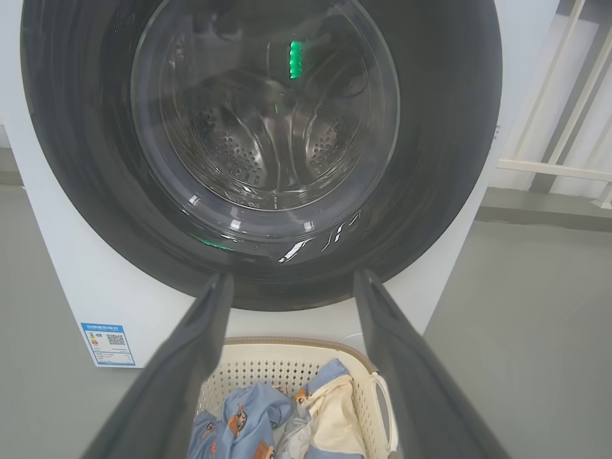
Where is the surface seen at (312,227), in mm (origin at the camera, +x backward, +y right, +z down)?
(-433, 9, -2)

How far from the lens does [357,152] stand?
0.396 metres

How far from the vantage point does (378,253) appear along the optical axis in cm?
39.7

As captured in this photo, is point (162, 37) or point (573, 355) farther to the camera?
point (573, 355)

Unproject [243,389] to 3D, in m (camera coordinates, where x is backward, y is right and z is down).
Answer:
(-0.486, -0.097, 0.248)

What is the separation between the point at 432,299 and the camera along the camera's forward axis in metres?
0.507

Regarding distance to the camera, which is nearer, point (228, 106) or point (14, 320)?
point (228, 106)

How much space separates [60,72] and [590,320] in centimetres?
114.4

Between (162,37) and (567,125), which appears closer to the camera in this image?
(162,37)

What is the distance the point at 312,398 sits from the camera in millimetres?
455

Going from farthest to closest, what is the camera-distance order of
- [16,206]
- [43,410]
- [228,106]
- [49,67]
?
[16,206]
[43,410]
[228,106]
[49,67]

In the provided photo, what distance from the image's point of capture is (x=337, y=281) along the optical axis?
415 mm

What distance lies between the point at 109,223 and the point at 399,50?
366 mm

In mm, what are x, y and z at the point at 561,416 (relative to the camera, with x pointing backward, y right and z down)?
(-570, 469, 344)

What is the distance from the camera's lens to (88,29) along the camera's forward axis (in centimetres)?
26.7

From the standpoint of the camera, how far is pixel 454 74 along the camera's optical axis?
0.978 ft

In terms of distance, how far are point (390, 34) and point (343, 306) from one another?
37.5 cm

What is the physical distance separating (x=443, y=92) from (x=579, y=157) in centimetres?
133.7

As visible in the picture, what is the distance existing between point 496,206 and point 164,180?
1.252 m

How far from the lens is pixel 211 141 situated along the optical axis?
38.9 centimetres

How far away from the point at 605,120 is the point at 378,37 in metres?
1.359

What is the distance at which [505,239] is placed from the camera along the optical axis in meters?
1.089

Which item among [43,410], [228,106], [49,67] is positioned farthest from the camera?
[43,410]
